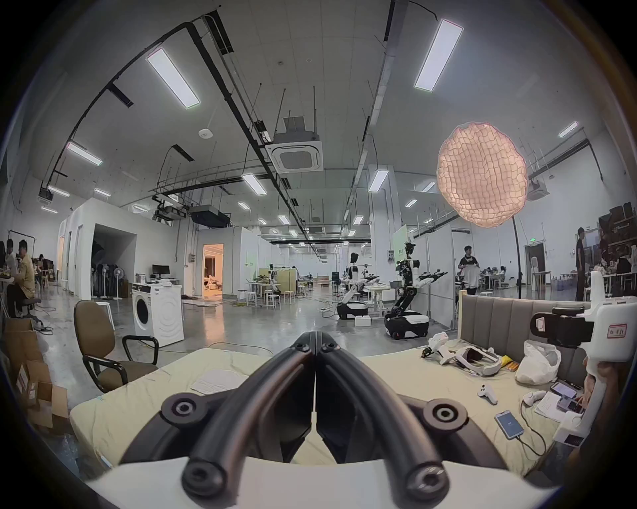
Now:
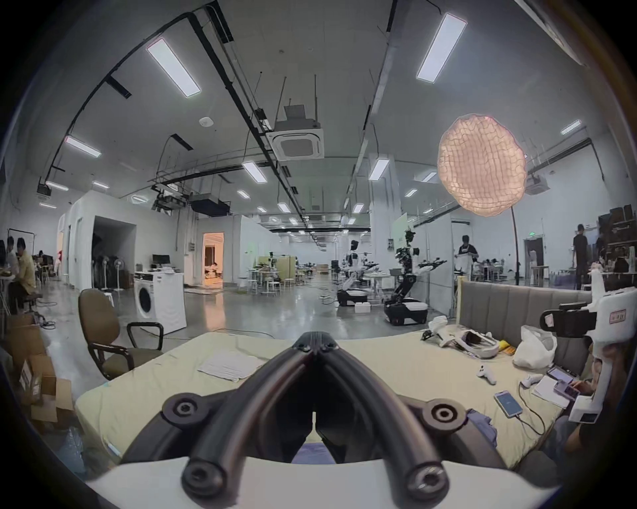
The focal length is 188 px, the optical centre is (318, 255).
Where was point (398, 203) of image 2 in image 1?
[398, 214]
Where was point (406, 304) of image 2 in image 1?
[407, 317]
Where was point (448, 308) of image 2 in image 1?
[450, 319]
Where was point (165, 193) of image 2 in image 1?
[166, 203]
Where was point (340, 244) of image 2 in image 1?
[340, 255]
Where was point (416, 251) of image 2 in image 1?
[416, 263]
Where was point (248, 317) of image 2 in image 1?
[247, 330]
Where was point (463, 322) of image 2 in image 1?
[465, 337]
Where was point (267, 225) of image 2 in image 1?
[267, 237]
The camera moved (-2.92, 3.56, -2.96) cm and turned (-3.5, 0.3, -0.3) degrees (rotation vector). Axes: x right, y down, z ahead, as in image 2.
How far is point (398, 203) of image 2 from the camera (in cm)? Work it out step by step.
Match in image 1: (398, 214)
Lens distortion: small
With the camera's turn undone = (398, 214) rotated by (3.5, -0.3, 0.3) degrees = (398, 202)
Shift in y = 202 − 203 = -1 px, too small to triangulate
Depth by eye ≈ 638.5 cm
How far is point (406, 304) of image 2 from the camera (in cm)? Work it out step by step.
Match in image 1: (407, 317)
Lens distortion: too large to triangulate
Depth by eye ≈ 268.7 cm
